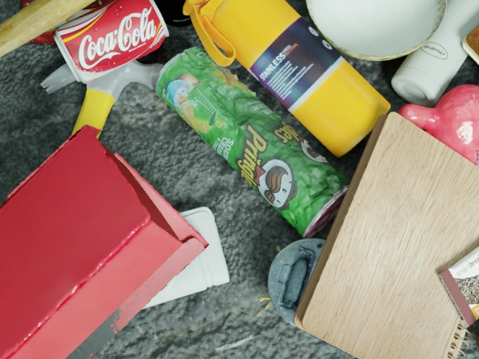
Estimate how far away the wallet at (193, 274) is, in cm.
65.7
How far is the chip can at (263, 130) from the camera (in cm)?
67.5
